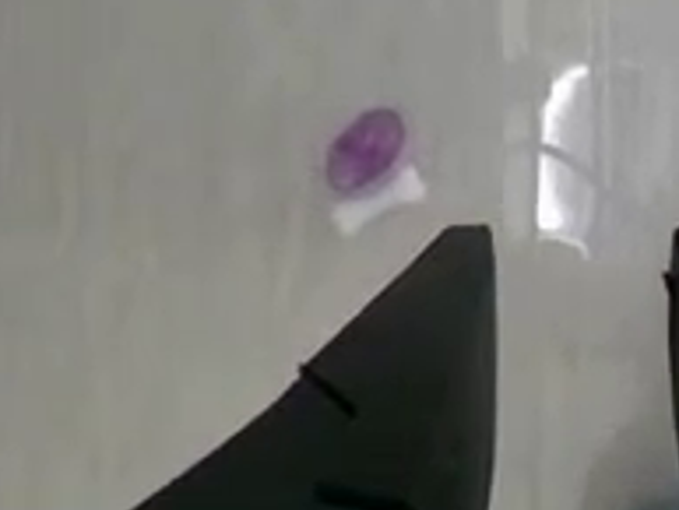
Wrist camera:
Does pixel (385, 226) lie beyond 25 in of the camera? no
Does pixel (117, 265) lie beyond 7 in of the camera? yes
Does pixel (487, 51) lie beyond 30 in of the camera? no
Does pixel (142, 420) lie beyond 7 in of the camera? yes
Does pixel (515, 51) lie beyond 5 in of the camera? yes
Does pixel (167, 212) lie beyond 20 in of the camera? no
